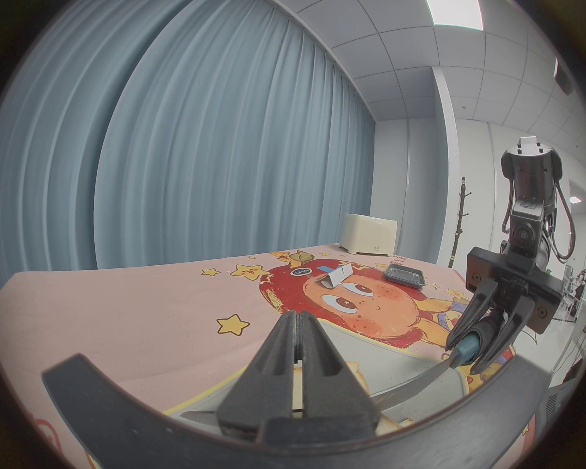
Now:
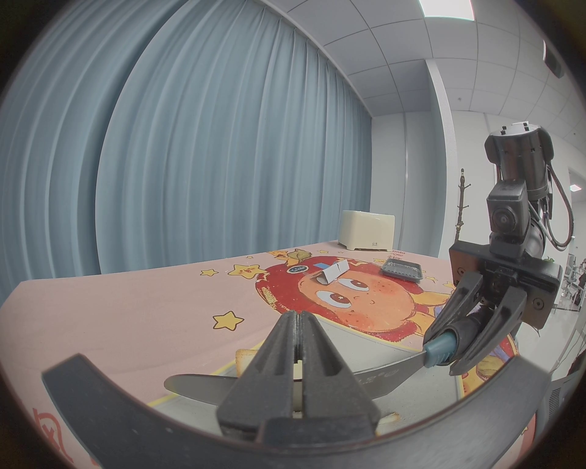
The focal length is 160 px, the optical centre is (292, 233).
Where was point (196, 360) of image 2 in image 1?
[201, 367]
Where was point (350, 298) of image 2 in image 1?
[356, 303]
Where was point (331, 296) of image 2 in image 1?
[337, 300]
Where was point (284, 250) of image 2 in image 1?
[286, 252]
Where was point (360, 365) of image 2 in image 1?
[373, 373]
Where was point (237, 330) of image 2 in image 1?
[243, 335]
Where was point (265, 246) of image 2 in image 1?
[265, 246]
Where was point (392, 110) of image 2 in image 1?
[396, 115]
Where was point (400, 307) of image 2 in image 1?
[405, 314]
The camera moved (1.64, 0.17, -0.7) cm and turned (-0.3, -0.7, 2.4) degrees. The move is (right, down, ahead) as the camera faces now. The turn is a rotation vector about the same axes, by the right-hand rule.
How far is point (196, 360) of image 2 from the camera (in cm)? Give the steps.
In image 1: (201, 367)
Lens distortion: too large to triangulate
Depth by eye ≈ 11.0 cm
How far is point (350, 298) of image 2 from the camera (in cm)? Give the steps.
In image 1: (356, 303)
Lens distortion: too large to triangulate
Depth by eye ≈ 24.7 cm
